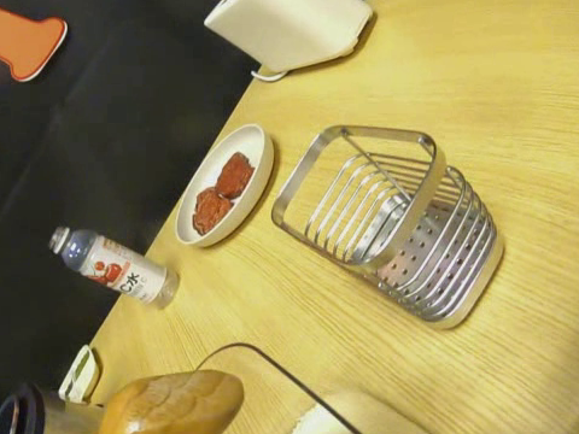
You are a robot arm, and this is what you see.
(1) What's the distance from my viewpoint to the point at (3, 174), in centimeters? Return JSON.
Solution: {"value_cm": 56.3}
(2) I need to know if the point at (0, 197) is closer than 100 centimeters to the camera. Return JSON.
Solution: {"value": true}
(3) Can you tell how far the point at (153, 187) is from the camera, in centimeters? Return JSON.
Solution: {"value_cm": 72.6}
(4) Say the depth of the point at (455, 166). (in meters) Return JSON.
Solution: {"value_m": 0.269}
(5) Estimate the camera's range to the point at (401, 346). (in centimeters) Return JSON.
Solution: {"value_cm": 22.8}
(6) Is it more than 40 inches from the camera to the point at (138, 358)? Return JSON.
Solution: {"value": false}
